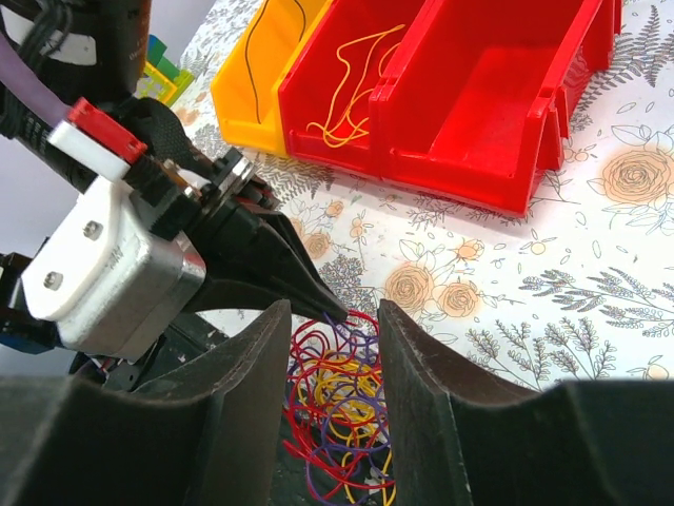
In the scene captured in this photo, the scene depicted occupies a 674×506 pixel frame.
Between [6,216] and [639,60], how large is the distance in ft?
2.74

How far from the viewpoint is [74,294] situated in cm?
11.8

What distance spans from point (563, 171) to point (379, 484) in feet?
0.84

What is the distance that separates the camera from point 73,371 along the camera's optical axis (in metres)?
0.53

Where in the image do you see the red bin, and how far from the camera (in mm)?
[473, 179], 287 mm

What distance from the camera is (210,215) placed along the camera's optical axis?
17.3 centimetres

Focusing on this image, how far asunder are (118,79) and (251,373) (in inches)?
6.00

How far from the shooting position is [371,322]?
1.054 feet

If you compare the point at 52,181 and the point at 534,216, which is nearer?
the point at 534,216

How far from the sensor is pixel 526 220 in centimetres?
29.7

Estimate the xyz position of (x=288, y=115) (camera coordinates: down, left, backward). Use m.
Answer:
(-0.136, 0.047, -0.395)

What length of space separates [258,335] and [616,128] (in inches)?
12.05

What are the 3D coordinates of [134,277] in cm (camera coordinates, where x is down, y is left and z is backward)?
(0.6, 5.9, -11.9)

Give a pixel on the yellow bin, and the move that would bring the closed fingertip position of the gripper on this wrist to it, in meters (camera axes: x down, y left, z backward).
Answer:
(237,105), offset (-0.195, 0.115, -0.330)

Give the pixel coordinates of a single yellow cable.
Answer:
(338,90)

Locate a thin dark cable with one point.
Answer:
(248, 63)

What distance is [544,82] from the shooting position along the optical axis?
243mm

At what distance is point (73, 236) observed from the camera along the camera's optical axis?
12.8 centimetres

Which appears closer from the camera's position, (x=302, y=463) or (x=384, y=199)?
(x=302, y=463)

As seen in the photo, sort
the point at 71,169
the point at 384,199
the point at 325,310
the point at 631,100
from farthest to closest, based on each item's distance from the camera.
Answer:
the point at 384,199, the point at 631,100, the point at 325,310, the point at 71,169

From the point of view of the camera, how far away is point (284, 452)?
1.070ft
